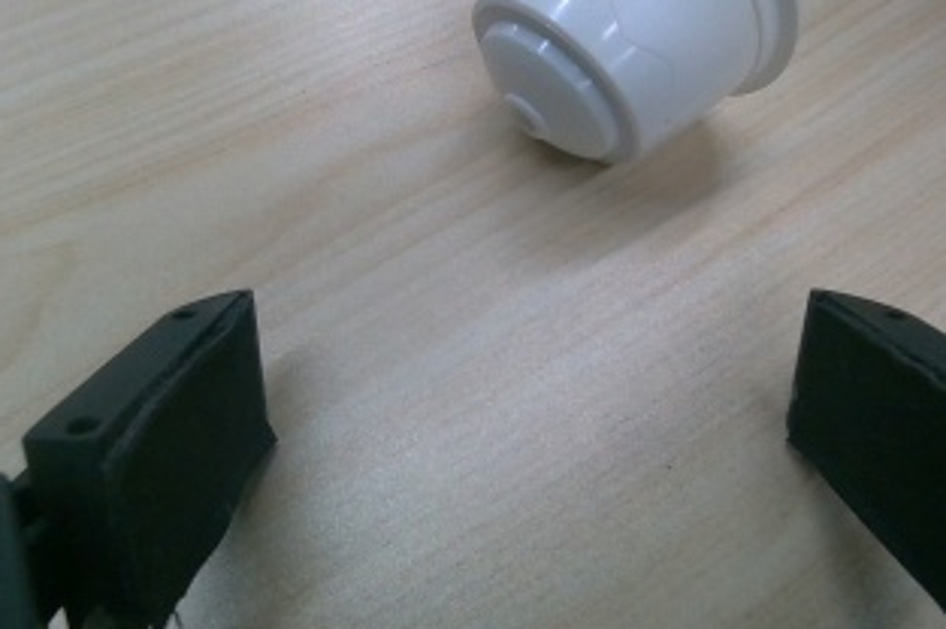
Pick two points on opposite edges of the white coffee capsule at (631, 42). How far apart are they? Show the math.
Physical span ≈ 5.2 cm
Opposite edges: (479, 42), (793, 42)
Span in the image = 793 − 479 = 314 px
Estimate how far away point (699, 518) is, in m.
0.101
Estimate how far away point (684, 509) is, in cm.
10.1
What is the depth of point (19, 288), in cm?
12.0
